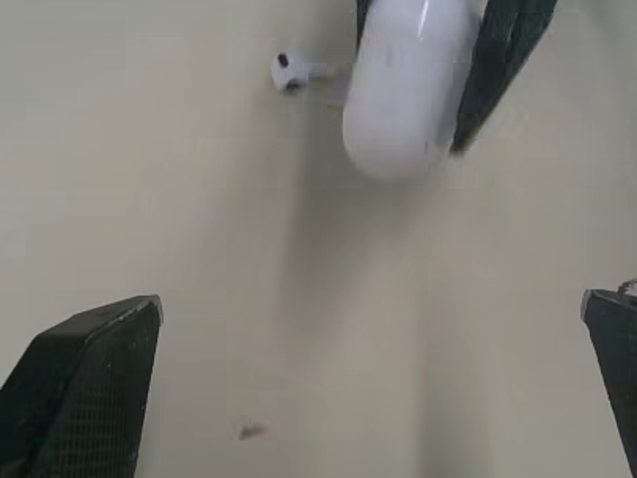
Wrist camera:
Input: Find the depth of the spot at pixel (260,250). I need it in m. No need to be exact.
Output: 0.20 m.
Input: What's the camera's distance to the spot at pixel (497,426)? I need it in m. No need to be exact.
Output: 0.16 m.
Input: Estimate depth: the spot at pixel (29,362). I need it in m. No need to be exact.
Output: 0.07 m.
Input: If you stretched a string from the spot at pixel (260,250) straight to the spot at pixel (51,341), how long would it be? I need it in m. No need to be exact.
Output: 0.13 m.
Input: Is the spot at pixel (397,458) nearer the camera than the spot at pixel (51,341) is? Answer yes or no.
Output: No.
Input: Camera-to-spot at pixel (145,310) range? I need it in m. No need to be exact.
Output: 0.09 m.
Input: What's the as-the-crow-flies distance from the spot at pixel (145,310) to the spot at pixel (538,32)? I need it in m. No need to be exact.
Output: 0.11 m.
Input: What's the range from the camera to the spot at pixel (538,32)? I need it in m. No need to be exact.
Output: 0.14 m.
